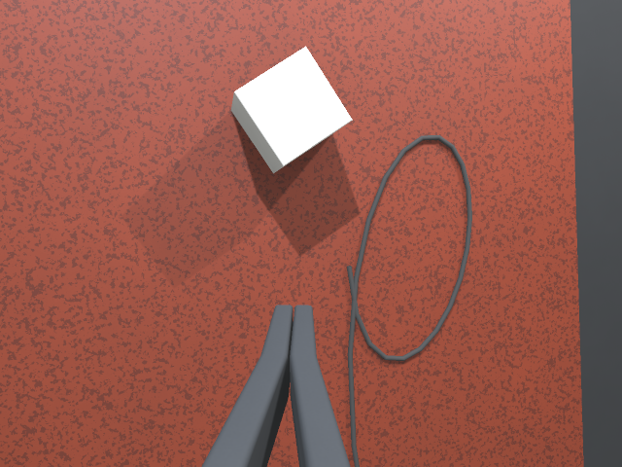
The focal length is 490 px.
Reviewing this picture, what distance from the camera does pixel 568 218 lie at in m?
0.341

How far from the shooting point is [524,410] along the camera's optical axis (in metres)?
0.339

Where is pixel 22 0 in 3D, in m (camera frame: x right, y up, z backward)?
(-0.159, 0.128, -0.269)

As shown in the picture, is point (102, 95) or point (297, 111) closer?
point (297, 111)

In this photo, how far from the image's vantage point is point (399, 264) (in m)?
0.317

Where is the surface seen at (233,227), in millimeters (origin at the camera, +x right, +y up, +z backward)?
(-47, 4, -296)

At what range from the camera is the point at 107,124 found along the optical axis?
0.917ft

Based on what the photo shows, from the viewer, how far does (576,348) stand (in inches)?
13.61

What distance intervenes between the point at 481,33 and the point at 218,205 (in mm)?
207

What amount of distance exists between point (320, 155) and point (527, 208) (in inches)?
5.87

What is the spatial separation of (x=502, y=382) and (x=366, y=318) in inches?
4.30

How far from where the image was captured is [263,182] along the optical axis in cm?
29.8

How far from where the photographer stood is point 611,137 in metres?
0.346

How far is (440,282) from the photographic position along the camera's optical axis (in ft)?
1.061

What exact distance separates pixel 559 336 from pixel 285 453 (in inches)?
8.08

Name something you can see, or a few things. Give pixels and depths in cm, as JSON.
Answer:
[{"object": "block", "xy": [289, 109], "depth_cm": 25.4}]

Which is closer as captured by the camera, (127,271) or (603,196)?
(127,271)

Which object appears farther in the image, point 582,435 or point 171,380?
point 582,435
